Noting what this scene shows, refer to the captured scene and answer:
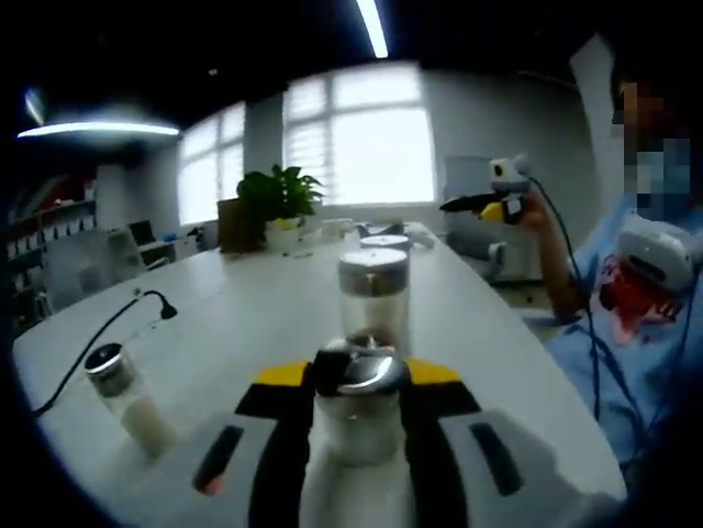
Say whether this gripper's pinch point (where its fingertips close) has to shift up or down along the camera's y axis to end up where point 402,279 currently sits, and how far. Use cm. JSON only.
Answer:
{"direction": "up", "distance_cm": 3.7}

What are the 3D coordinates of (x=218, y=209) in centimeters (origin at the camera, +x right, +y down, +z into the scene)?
(-67.1, -24.7, 93.5)

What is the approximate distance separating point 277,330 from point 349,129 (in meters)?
2.546

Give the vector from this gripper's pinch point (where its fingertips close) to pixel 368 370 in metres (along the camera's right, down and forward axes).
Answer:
(0.008, 0.004, -0.018)

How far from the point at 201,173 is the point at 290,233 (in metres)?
3.300

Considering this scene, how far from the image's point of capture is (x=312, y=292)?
449 millimetres

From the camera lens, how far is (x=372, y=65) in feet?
6.572

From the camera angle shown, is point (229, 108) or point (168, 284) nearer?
point (168, 284)

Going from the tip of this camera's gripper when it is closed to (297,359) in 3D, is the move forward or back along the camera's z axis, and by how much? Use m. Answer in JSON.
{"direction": "forward", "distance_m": 0.116}

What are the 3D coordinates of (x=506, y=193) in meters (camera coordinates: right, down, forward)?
(0.284, -0.130, 0.357)

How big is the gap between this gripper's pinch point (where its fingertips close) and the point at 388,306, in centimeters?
4.8

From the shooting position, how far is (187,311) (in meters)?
0.348

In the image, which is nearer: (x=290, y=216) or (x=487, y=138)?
(x=290, y=216)

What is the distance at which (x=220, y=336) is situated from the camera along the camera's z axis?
0.279m

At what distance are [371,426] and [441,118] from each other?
2.723 m

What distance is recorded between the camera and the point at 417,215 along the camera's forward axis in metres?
2.354

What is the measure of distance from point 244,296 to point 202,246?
10.647 ft

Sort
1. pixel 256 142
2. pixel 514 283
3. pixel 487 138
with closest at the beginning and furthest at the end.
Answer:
pixel 487 138 → pixel 514 283 → pixel 256 142

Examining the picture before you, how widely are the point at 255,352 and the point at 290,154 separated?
9.009 ft

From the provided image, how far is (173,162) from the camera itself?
9.597ft

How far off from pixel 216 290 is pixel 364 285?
1.505 feet

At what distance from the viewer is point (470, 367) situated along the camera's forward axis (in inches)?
7.87

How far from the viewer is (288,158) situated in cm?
251.7

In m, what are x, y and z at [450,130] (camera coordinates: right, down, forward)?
(1.017, -1.429, 2.069)

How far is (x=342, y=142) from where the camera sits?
2346 millimetres

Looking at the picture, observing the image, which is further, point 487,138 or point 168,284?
point 487,138

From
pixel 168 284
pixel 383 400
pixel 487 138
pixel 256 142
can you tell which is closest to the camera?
pixel 383 400
